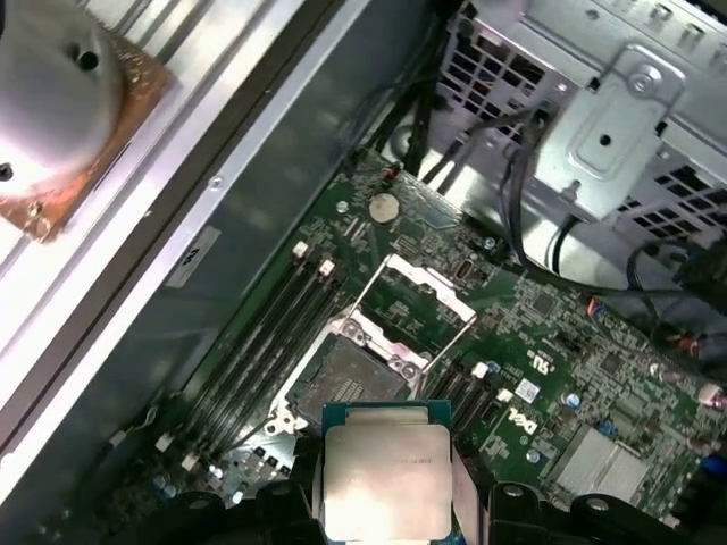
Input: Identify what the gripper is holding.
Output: A computer processor (CPU)
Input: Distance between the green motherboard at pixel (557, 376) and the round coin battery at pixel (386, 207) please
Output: Best guess: 157 mm.
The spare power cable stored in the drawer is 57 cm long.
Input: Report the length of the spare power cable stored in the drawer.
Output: The spare power cable is 57 cm long.
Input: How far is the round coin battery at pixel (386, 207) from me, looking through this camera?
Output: The depth is 297 mm.
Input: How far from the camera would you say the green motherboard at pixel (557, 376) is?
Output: Depth: 293 mm.
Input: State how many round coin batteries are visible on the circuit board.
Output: One
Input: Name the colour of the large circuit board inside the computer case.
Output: The large circuit board is green.
